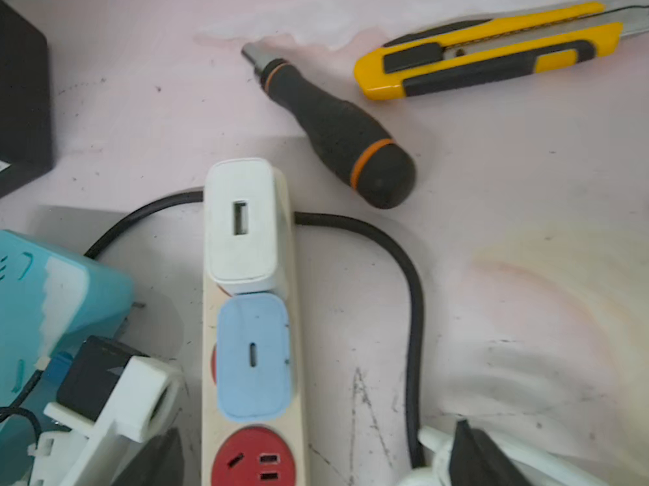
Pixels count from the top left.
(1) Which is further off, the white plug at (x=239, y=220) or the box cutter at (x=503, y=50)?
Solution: The box cutter.
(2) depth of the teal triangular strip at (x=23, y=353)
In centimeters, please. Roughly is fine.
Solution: 25 centimeters.
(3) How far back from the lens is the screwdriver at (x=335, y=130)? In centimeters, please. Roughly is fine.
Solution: 24 centimeters.
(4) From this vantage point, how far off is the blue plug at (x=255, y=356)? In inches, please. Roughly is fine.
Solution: 7 inches.
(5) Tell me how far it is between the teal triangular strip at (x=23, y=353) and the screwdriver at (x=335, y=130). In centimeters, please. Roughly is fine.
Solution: 21 centimeters.
